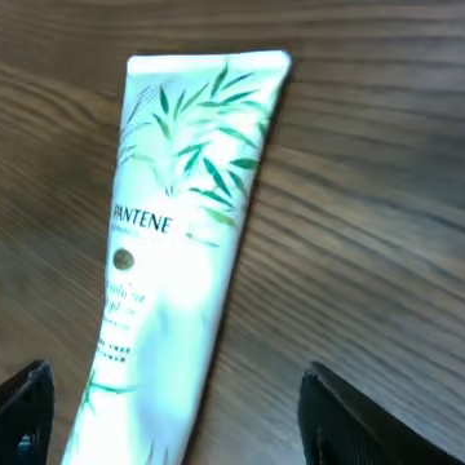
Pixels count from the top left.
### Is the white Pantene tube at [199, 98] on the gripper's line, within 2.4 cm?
no

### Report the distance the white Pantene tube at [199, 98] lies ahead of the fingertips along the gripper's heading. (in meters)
0.093 m

